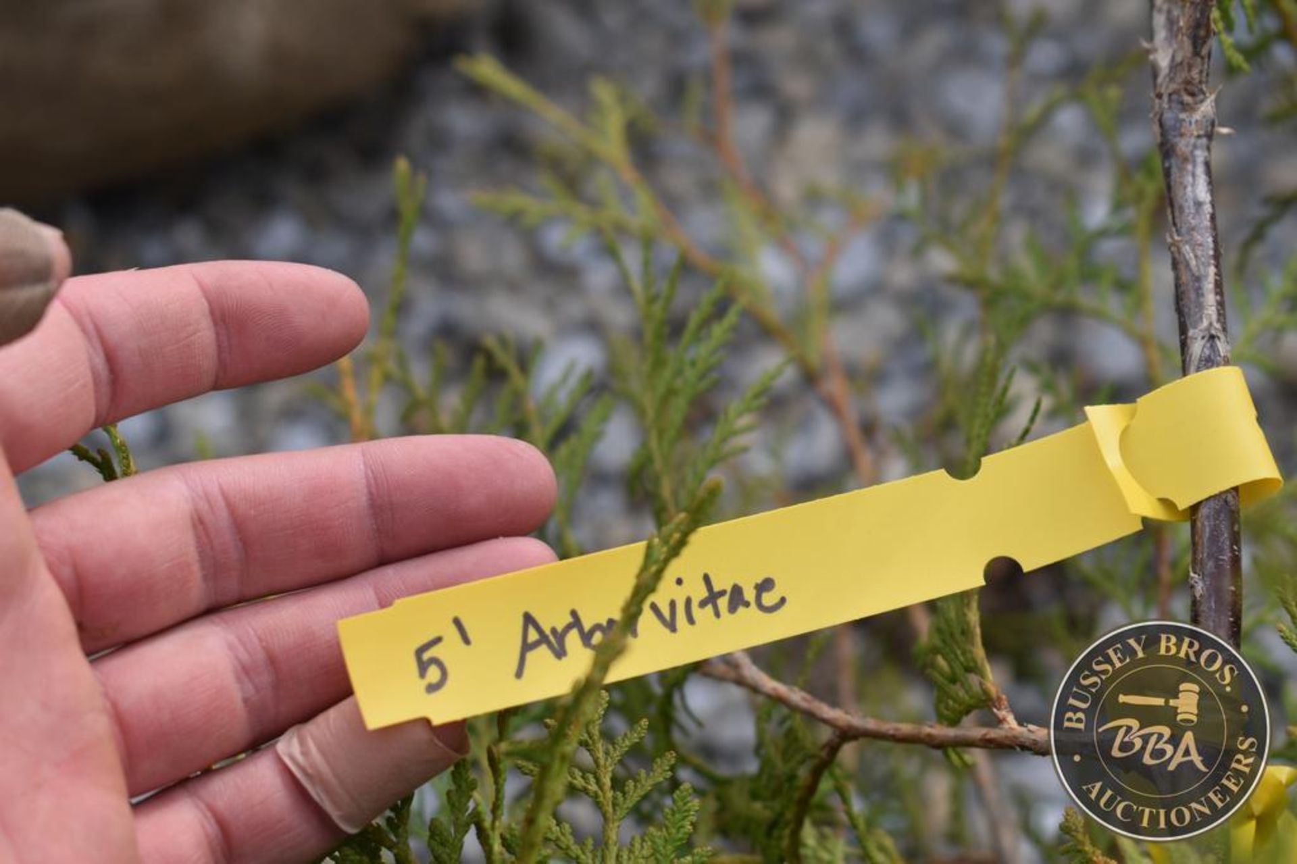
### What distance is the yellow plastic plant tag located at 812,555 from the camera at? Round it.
roughly 34 centimetres

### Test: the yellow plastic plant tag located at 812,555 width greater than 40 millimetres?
nope

